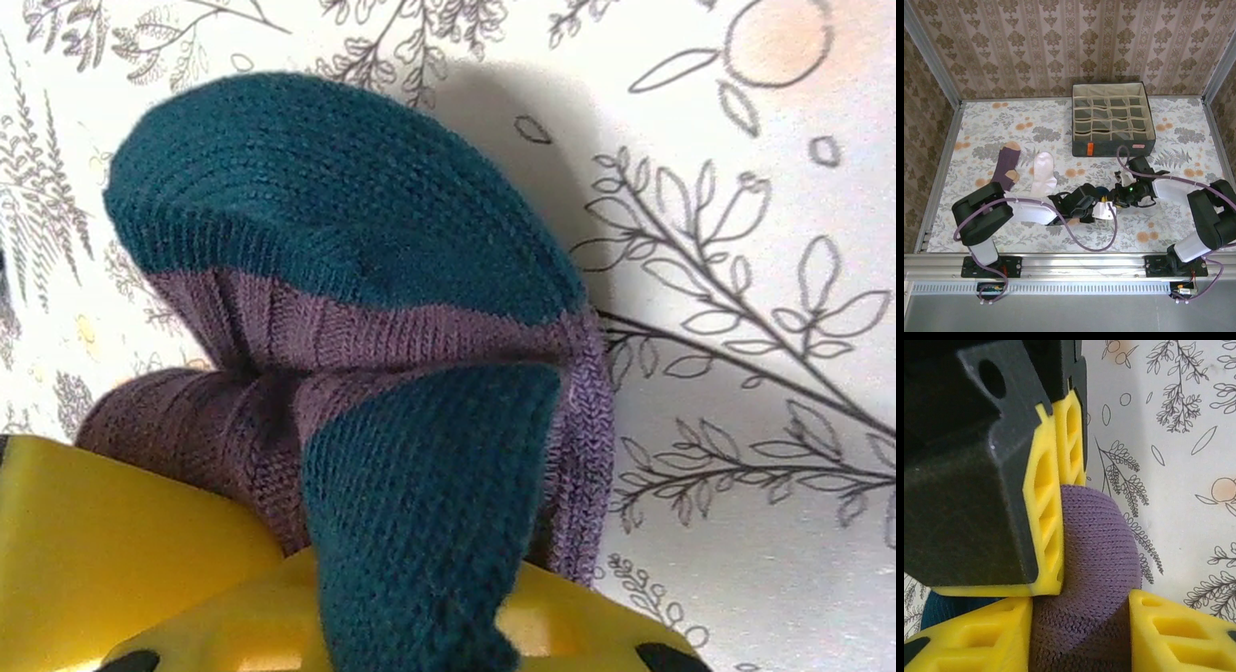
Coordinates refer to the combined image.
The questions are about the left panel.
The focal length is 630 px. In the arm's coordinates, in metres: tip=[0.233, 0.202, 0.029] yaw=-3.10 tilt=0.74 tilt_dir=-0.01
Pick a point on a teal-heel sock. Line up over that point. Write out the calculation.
Teal-heel sock: at (354, 260)
Where the gripper would land: (484, 501)
Gap right in the picture: about -0.013 m
Gap up in the picture: about 0.045 m
Picture right, in the arm's axes = (cos(yaw), sin(yaw)) = (cos(-3.10), sin(-3.10)) = (-0.999, -0.042)
Picture up, in the arm's axes = (-sin(yaw), cos(yaw)) = (0.042, -0.999)
Move = gap right * picture right + gap up * picture up = -0.013 * (-0.999, -0.042) + 0.045 * (0.042, -0.999) = (0.015, -0.044) m
Goal = tip + move = (0.233, 0.202) + (0.015, -0.044) = (0.248, 0.158) m
Distance to move = sqrt(0.015^2 + (-0.044)^2) = 0.046 m
Lined up before the move (within 0.02 m)? 0.046 >= 0.02, so no
